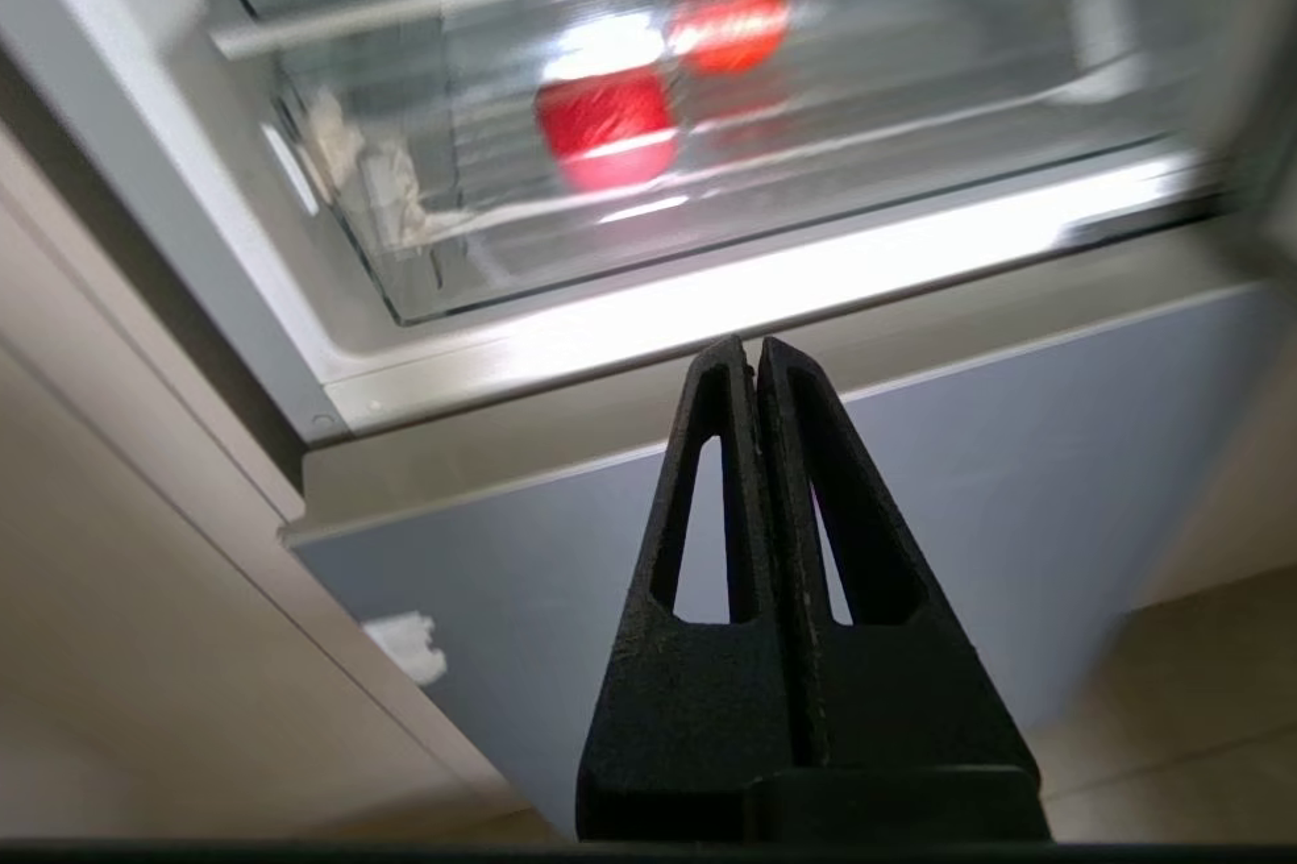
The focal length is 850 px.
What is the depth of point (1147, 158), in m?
0.512
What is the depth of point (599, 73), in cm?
43.7
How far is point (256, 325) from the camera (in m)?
0.444
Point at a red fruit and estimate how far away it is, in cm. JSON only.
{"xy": [616, 108], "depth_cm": 45.6}
